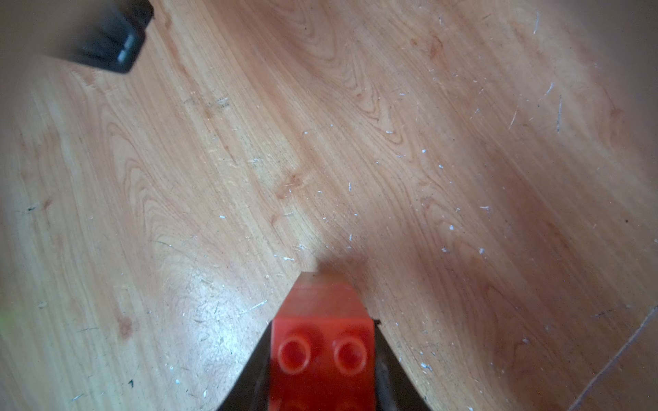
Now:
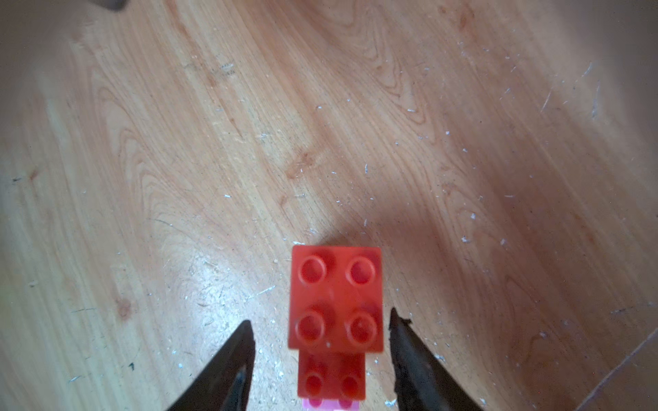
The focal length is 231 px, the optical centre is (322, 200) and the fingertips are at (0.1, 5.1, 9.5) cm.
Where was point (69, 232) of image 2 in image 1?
[77, 255]
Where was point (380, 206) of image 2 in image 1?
[364, 220]
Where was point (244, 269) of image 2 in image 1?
[237, 285]
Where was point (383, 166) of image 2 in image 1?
[365, 183]
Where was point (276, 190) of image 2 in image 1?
[267, 209]
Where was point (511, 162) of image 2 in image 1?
[484, 175]
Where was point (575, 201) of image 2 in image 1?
[547, 210]
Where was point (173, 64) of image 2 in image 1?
[174, 100]
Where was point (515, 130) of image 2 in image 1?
[486, 146]
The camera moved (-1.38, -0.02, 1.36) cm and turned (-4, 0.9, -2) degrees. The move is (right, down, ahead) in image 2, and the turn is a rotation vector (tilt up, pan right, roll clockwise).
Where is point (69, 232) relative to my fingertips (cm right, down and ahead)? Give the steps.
Same point in image 1: (77, 255)
Lens distortion: small
Corrected for the turn = (77, 255) rotated by (4, -0.9, 2) degrees = (71, 230)
Shift in x = 71 - 69 = 2 px, too small to triangulate
Depth ≈ 18.4 cm
Right of the camera ≈ -20.2 cm
Down from the camera ≈ 2.4 cm
Offset = (right, down, depth) - fingertips = (-20.2, 2.4, 18.4) - (0.1, 5.1, 9.5) = (-20.3, -2.7, 8.9) cm
If I closed now, would that point be between the fingertips? no
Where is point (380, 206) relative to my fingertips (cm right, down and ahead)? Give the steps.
Same point in image 1: (364, 220)
Lens distortion: small
Corrected for the turn = (364, 220) rotated by (4, -0.9, 2) degrees = (360, 205)
Shift in x = 360 - 380 = -20 px
Pixels from centre = 360 - 322 = 38 px
Depth = (focal length · move right - pixels from centre · move ahead) / shift = (231 · (-1.38) - 38 · 1.36) / (-20) = (-318.78 - 51.68) / (-20) = -370.46 / (-20) = 18.5 cm
Right of the camera = (x - centre x) · depth / focal length = (380 - 322) · 18.5 / 231 = 4.6 cm
Down from the camera = (y - centre y) · depth / focal length = (206 - 200) · 18.5 / 231 = 0.5 cm
Offset = (right, down, depth) - fingertips = (4.6, 0.5, 18.5) - (0.1, 5.1, 9.5) = (4.5, -4.6, 9.0) cm
If I closed now, would that point be between the fingertips? no
